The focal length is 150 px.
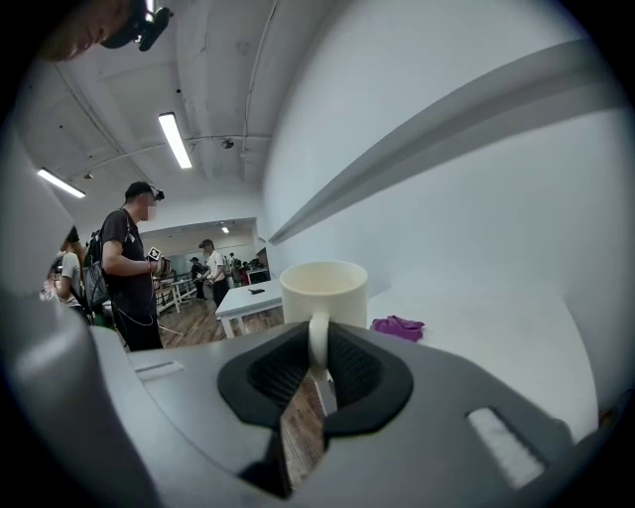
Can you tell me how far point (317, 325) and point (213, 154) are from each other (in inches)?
138.49

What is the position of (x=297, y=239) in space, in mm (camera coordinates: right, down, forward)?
(-304, -134, 2015)

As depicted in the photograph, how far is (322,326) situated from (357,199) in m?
0.95

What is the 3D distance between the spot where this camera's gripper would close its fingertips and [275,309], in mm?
3026

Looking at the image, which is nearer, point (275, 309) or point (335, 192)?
point (335, 192)

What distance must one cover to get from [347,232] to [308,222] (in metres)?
0.69

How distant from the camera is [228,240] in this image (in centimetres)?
453.2

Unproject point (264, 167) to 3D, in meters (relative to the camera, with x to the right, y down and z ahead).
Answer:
(-1.158, -1.731, 2.812)

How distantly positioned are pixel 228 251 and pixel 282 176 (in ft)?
12.60

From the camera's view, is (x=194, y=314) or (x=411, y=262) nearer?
(x=411, y=262)

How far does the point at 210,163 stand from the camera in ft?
8.03

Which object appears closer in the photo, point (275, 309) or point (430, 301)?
point (430, 301)

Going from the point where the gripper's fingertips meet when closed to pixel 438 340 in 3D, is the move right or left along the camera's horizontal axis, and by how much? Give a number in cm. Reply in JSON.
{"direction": "right", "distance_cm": 31.8}

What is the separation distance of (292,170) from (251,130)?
1.40m

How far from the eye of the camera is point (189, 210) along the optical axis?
269.3 cm

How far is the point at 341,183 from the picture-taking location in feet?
3.12

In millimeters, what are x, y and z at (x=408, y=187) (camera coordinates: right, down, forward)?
(419, -295, 616)

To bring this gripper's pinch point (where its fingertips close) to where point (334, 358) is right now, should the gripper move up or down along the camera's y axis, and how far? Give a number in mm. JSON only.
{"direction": "down", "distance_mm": 24}

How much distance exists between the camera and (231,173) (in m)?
3.02

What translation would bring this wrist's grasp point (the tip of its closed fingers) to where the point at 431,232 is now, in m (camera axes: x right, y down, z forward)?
(0.488, -0.125, 0.449)

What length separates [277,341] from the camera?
0.08 metres

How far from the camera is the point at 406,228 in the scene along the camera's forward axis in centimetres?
66.5

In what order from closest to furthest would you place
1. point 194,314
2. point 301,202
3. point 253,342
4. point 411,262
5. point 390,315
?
point 253,342 < point 390,315 < point 411,262 < point 301,202 < point 194,314

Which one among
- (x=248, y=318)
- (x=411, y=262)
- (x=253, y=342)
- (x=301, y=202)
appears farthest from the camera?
(x=248, y=318)

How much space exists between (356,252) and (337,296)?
94.8 cm

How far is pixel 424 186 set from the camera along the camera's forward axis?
545mm

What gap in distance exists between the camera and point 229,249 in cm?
453.4
